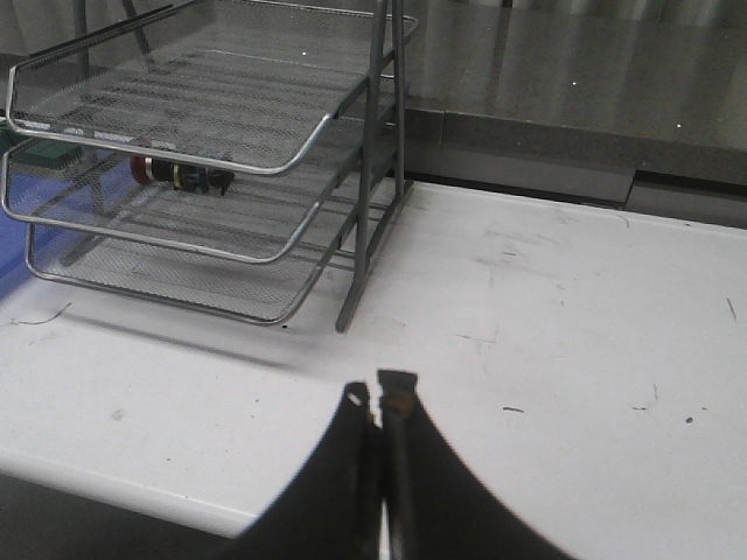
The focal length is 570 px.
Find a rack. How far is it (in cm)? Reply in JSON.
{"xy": [260, 90], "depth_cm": 52.3}
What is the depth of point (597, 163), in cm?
65.7
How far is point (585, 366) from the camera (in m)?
0.473
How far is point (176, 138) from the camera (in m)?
0.434
